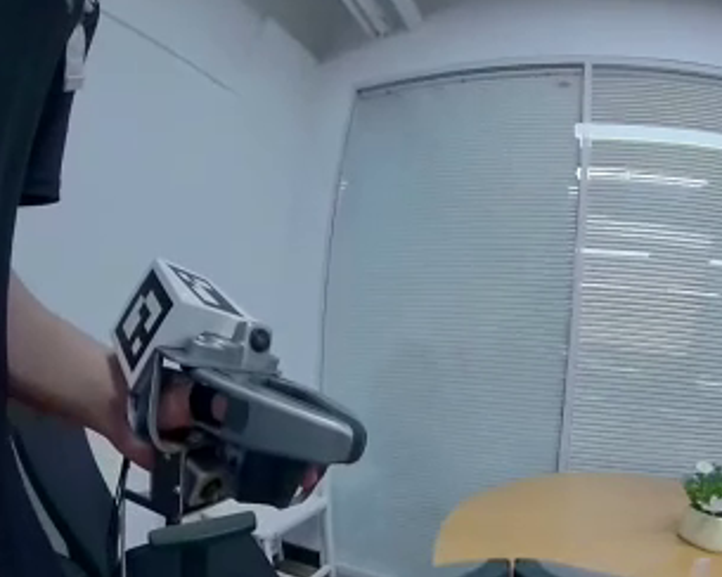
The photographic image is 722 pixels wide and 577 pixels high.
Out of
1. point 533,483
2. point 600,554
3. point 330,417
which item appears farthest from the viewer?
point 533,483

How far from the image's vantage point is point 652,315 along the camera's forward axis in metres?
0.966

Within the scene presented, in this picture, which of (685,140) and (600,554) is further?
(685,140)

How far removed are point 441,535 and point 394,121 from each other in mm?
1753

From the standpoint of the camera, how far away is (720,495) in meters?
0.361

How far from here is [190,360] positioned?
218 millimetres

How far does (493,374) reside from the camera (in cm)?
124.5

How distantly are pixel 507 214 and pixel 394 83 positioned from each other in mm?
974

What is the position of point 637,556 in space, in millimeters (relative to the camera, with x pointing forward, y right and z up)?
(390, 475, -490)

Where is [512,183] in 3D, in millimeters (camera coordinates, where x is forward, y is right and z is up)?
(1375, 569, 449)

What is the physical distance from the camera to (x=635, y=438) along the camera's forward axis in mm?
898

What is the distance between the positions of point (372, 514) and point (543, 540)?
1.080 m

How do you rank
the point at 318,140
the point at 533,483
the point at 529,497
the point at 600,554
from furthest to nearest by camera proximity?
the point at 318,140
the point at 533,483
the point at 529,497
the point at 600,554

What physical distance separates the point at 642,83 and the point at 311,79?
65.03 inches

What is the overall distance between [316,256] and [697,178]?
1.664 metres

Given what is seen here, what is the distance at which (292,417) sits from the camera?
7.65 inches

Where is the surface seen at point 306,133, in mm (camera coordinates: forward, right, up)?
(2010, -314, 808)

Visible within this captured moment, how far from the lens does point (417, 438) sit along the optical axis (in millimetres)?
1367

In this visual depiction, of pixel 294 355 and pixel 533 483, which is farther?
pixel 294 355

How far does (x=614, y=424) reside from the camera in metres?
0.954

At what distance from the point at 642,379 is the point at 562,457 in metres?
0.420

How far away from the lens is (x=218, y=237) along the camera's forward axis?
1562 millimetres
